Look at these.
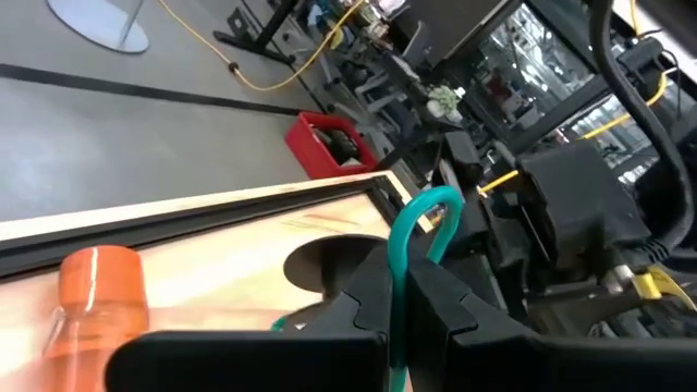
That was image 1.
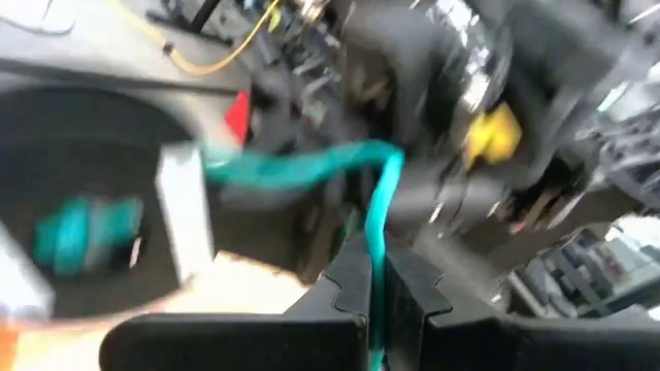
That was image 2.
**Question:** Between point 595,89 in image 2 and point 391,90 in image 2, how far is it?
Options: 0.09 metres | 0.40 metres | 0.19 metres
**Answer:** 0.09 metres

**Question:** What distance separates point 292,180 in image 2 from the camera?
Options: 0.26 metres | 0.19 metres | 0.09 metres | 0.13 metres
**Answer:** 0.13 metres

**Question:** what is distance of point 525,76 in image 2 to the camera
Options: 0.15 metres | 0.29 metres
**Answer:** 0.15 metres

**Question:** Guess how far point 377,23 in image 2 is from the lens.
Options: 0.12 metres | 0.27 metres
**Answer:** 0.12 metres

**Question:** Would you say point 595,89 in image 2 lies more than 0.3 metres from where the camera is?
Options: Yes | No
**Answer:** No

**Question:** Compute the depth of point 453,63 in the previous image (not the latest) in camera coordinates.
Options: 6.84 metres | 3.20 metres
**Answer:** 3.20 metres

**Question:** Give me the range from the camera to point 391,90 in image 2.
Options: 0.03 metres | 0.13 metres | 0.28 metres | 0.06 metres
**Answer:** 0.13 metres

